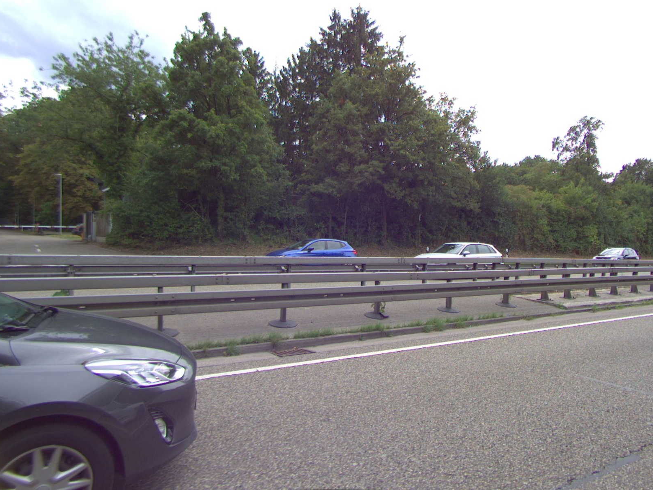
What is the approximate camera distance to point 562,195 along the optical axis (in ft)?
145

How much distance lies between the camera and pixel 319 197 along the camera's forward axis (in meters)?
28.0

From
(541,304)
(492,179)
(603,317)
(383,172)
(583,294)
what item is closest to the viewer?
(603,317)

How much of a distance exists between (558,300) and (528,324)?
3.28m

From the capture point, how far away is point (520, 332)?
6.72 meters

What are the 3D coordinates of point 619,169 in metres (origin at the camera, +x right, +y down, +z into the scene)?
(53.95, -13.43, 72.64)

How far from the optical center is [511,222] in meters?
38.4

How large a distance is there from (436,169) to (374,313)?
23.1 meters

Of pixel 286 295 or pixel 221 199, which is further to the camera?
pixel 221 199

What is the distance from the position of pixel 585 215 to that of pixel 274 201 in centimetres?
3381

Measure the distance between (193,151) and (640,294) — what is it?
62.7 ft

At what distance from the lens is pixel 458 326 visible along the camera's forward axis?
729 cm

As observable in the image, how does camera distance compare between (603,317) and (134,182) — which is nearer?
(603,317)

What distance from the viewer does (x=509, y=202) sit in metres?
36.5

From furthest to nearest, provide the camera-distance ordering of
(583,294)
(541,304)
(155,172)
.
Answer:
(155,172) > (583,294) > (541,304)

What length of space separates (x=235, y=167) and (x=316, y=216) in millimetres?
7751

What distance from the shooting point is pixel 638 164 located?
229 feet

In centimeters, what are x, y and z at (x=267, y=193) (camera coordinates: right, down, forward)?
(-367, -308, 2536)

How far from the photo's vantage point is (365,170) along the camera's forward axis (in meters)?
27.3

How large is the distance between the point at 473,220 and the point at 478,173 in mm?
5137

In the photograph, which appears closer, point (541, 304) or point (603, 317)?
point (603, 317)

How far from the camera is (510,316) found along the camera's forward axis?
28.6 feet

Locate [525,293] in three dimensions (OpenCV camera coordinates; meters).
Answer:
(5.59, 1.31, 11.13)
